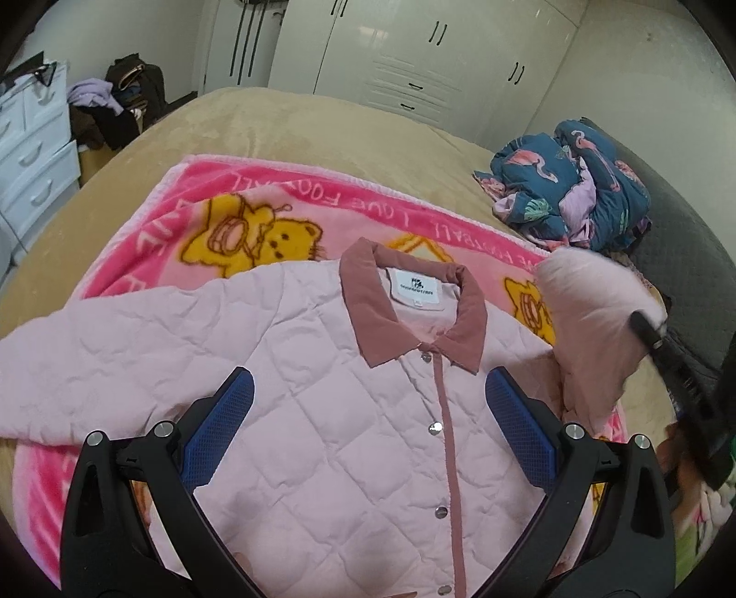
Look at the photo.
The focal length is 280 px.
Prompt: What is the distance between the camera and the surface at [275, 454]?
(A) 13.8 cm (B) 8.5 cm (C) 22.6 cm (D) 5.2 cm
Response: (C)

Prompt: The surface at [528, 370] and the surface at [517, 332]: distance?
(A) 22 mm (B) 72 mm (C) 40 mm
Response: (B)

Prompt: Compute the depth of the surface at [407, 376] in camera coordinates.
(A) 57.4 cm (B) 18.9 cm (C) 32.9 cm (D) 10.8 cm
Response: (C)

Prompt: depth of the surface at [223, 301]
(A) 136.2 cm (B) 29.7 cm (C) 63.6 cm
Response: (B)

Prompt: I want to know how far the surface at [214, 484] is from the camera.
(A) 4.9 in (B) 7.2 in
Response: (B)

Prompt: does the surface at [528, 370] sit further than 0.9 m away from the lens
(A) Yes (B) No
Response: (B)

